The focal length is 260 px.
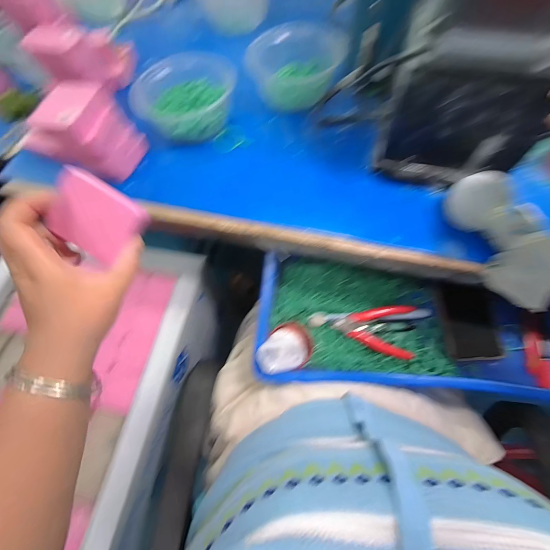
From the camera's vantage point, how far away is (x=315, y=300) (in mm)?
411

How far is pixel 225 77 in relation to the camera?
14.78 inches

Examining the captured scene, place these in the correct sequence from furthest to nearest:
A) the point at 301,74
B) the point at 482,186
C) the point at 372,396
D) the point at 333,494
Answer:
the point at 301,74 → the point at 372,396 → the point at 482,186 → the point at 333,494

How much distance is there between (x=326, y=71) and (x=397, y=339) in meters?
0.413

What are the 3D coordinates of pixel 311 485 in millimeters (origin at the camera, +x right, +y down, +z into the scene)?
(25, 141, 175)

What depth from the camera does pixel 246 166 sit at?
0.410 meters

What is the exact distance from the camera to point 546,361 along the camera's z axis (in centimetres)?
36.1

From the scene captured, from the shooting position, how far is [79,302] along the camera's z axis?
7.79 inches

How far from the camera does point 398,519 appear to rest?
0.157 m

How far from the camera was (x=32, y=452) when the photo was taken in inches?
8.07

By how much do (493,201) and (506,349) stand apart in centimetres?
24.1

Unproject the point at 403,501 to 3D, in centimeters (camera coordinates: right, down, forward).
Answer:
(8.0, 14.0, 16.2)

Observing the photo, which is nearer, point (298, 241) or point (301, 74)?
point (298, 241)

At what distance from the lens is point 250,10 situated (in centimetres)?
51.4

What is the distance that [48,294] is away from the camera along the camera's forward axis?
0.191m

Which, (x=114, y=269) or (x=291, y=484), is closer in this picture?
(x=291, y=484)

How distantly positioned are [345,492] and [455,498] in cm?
7.1

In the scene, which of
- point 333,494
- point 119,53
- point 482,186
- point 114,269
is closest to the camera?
point 333,494

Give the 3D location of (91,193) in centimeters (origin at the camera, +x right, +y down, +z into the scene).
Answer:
(-15.6, -7.0, 22.2)

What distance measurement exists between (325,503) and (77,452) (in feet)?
0.720

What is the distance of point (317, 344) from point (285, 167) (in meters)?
0.275

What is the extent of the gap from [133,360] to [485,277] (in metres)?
0.552

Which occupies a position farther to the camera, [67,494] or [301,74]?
[301,74]
